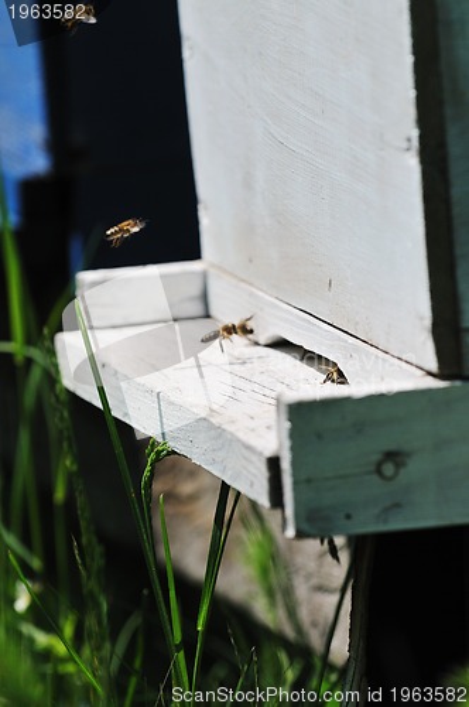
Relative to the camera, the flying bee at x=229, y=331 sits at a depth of 22.7 inches.
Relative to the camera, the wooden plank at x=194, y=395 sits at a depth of 20.1 inches.
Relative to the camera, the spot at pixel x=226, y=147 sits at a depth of 23.7 inches.
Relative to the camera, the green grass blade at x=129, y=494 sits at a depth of 18.8 inches.
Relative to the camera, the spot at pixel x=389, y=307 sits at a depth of 19.0 inches.
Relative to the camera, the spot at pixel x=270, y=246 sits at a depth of 22.5 inches.
